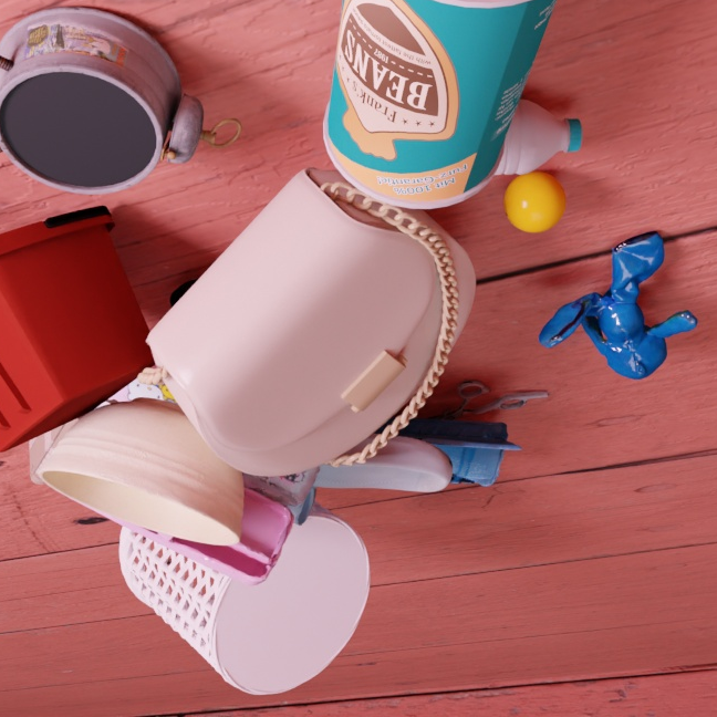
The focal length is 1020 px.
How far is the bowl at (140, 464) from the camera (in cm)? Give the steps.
Edge pixels: (43, 455), (243, 511)
Real size: about 15.1 cm
Apparent size = sqrt((243 - 43)^2 + (511 - 455)^2) = 208 px
Depth = focal length * real size / apparent size = 1020 * 15.1 / 208 = 74.0 cm
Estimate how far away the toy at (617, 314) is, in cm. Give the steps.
Edge pixels: (655, 232), (550, 347)
Real size: about 12.4 cm
Apparent size = sqrt((655 - 550)^2 + (347 - 232)^2) = 156 px
Depth = focal length * real size / apparent size = 1020 * 12.4 / 156 = 81.1 cm
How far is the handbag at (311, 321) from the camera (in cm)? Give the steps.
Edge pixels: (430, 218), (213, 451)
Real size: about 21.5 cm
Apparent size = sqrt((430 - 213)^2 + (451 - 218)^2) = 318 px
Depth = focal length * real size / apparent size = 1020 * 21.5 / 318 = 69.0 cm
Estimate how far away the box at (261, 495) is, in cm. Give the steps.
Edge pixels: (102, 405), (306, 519)
Real size: about 18.8 cm
Apparent size = sqrt((306 - 102)^2 + (519 - 405)^2) = 234 px
Depth = focal length * real size / apparent size = 1020 * 18.8 / 234 = 81.9 cm
